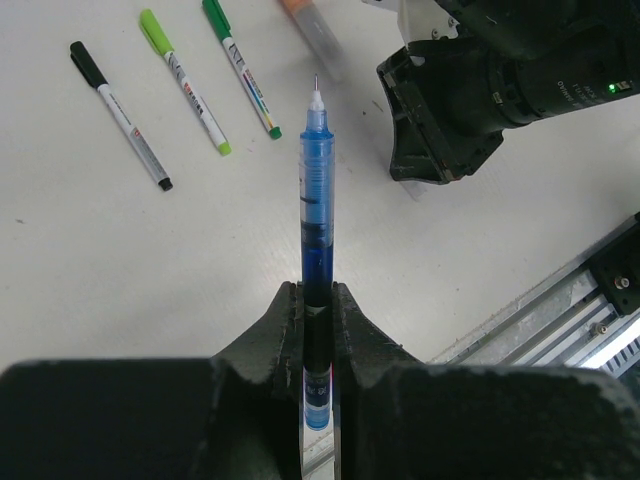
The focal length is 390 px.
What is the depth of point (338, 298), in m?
0.122
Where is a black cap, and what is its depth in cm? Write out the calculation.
Location: (81, 57)
Opposite edges: (72, 43), (99, 85)
Apparent span = √((99 - 72)² + (85 - 43)²) = 50 px
True span ≈ 4.0 cm
Depth = focal length · true span / apparent span = 390 · 4.0 / 50 = 31.2 cm
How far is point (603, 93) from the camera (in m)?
0.191
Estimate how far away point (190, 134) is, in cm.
33.7
